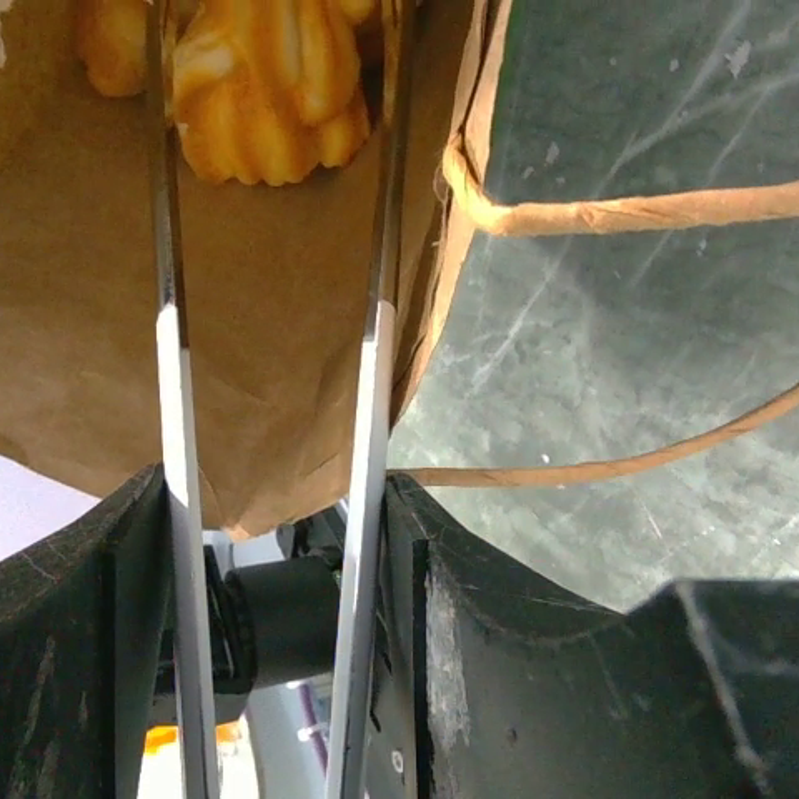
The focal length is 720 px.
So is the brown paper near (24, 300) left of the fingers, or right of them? Looks like left.
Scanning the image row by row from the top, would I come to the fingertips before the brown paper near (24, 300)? No.
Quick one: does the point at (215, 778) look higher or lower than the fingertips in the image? In the image, the point at (215, 778) appears lower than the fingertips.
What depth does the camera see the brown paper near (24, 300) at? About 20.7 cm.
